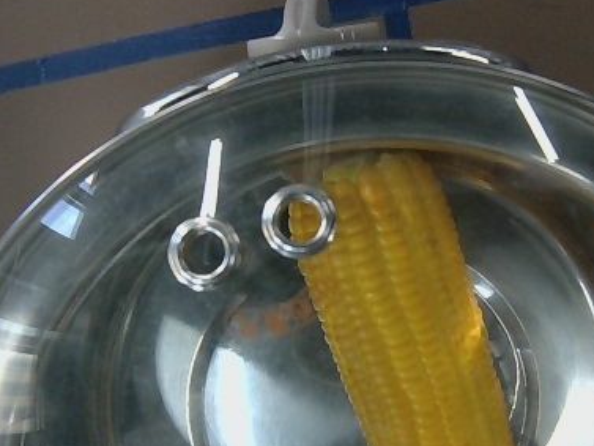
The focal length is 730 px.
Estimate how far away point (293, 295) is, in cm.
27.3
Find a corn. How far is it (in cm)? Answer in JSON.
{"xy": [410, 334], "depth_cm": 22.1}
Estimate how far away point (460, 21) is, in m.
0.287
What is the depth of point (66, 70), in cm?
28.7
